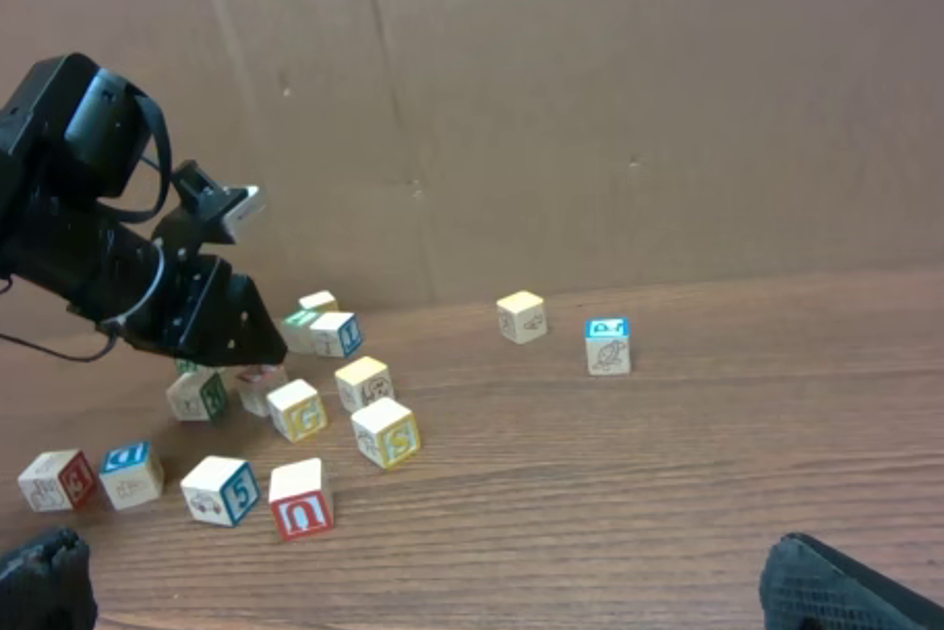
To guide a person at the camera from the cream cube @ (381, 423) to the blue-faced cube @ (607, 330), do I say go right or left? -> right
A tool is carried from the blue-faced cube @ (607, 330) straight over to the cream cube @ (381, 423). Does it head right or left in the picture? -> left
